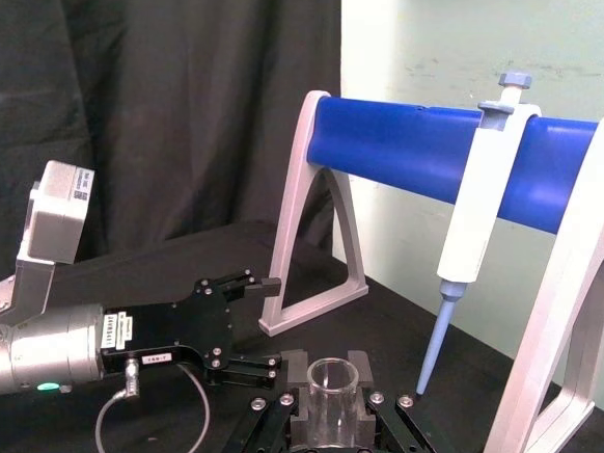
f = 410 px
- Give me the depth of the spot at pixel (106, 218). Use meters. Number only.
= 0.755
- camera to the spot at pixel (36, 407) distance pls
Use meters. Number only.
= 0.391
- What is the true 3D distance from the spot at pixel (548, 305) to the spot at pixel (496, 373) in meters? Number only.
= 0.224
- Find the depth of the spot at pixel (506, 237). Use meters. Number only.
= 0.753
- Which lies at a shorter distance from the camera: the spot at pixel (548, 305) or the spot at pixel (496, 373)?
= spot at pixel (548, 305)
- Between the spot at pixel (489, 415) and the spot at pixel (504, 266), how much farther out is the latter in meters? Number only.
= 0.387
